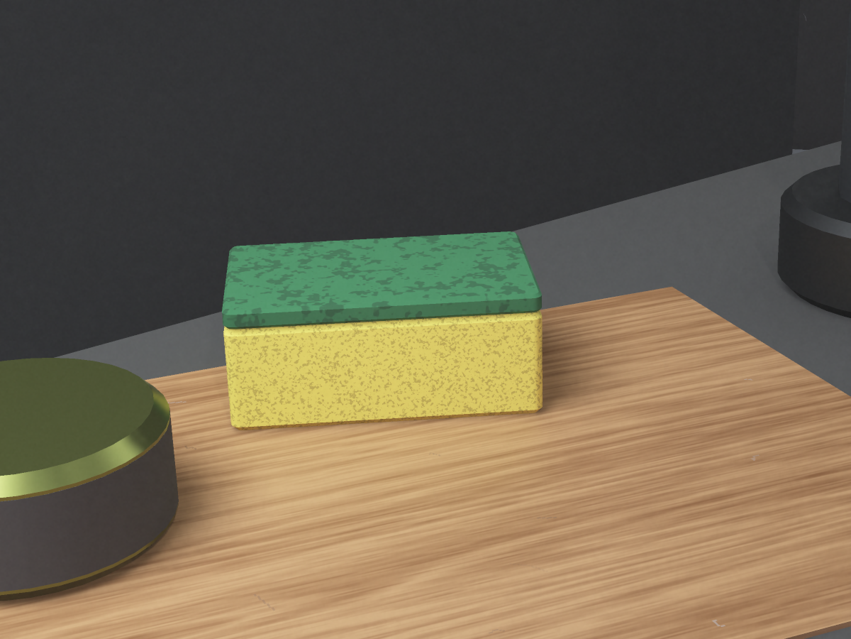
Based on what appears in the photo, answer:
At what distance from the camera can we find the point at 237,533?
444mm

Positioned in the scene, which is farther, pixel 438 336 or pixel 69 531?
pixel 438 336

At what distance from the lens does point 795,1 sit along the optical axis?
1210 millimetres

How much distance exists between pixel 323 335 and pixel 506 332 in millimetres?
56

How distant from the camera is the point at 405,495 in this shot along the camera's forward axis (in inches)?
18.18

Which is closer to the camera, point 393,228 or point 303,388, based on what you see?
point 303,388

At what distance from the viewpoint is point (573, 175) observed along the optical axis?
1.122 metres

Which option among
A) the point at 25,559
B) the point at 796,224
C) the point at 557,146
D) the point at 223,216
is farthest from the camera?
the point at 557,146

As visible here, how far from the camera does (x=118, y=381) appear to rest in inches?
17.92

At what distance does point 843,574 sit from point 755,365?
13.6 cm

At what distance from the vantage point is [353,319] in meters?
0.493

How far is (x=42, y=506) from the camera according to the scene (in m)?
0.404

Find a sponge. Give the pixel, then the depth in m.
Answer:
[381, 331], 0.495 m

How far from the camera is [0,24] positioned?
2.774 ft

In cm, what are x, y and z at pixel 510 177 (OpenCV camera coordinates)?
(5.7, -9.4, 108.8)

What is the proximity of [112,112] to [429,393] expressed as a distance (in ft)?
1.484

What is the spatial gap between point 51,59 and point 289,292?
41.8 cm

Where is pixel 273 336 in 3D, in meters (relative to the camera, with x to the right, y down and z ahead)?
(-0.046, 0.005, 0.493)
